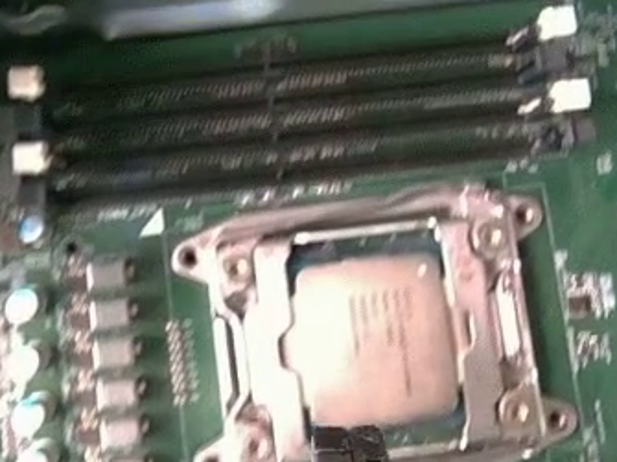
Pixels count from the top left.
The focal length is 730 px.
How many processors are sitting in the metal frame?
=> One.
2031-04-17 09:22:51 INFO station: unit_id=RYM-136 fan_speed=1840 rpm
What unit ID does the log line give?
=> RYM-136
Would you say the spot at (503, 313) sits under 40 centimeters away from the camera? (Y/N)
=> Y.
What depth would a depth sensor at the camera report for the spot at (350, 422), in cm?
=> 19.3
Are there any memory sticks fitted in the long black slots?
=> No, they look empty.
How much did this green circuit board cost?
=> The photo can't tell me what the board cost.
